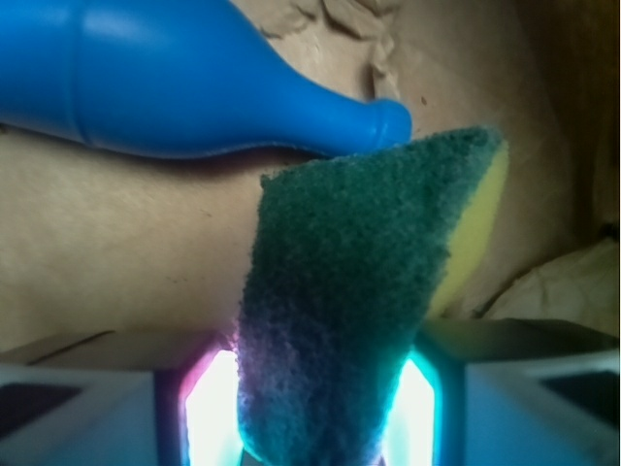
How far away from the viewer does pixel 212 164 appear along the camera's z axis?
0.08 metres

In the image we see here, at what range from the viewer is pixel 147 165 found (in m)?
0.07

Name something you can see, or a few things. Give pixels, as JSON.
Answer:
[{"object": "smooth blue plastic bottle", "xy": [175, 78]}, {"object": "green sponge", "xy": [360, 292]}]
